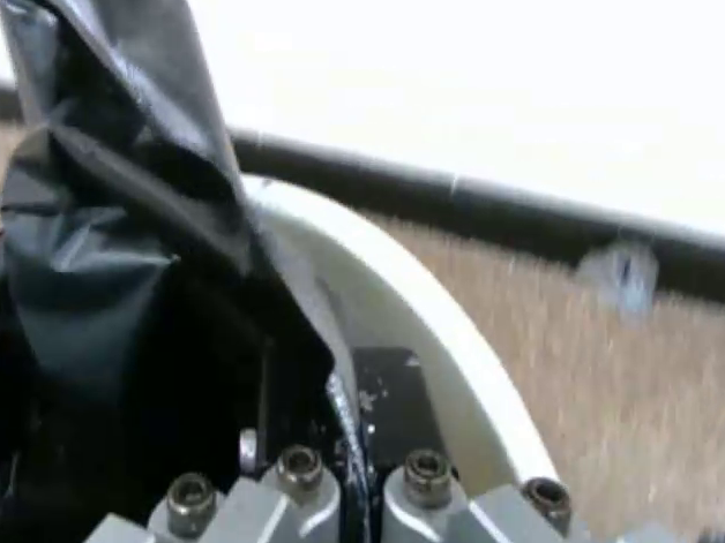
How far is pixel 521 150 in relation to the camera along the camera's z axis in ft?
1.55

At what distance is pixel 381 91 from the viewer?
19.08 inches

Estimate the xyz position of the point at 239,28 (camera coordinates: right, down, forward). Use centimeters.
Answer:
(-10.8, -15.8, 48.2)

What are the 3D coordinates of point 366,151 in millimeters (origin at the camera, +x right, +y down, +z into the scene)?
(1, -86, 546)

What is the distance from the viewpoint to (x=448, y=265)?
557 mm

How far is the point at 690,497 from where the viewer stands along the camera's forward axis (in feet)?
1.43

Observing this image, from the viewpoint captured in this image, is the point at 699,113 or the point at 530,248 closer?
the point at 699,113

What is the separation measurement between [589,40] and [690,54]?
5.8 centimetres

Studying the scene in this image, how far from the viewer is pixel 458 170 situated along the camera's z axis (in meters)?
0.51

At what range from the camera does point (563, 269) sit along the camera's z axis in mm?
528

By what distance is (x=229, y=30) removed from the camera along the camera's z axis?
488 millimetres

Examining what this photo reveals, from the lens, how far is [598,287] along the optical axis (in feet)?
1.68

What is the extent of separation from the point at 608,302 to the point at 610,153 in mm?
111

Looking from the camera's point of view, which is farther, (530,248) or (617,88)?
(530,248)

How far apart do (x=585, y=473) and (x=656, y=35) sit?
239 millimetres

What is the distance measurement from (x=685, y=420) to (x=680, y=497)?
0.05 meters

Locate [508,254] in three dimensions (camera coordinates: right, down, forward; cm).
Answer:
(13.4, -1.2, 54.6)

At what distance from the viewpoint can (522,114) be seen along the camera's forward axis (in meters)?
0.45

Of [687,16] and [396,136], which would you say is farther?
[396,136]

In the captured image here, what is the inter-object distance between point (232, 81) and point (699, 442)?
17.84 inches

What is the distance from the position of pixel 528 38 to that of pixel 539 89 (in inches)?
1.38
